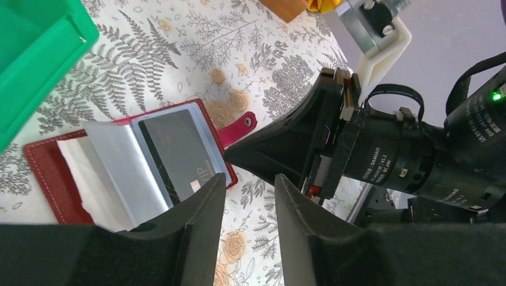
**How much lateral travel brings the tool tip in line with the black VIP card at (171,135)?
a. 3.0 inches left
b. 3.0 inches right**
a

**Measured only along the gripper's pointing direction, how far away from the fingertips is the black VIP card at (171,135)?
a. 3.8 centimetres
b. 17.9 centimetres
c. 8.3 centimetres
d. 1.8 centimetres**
c

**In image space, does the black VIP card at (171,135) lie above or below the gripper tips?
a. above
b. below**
a

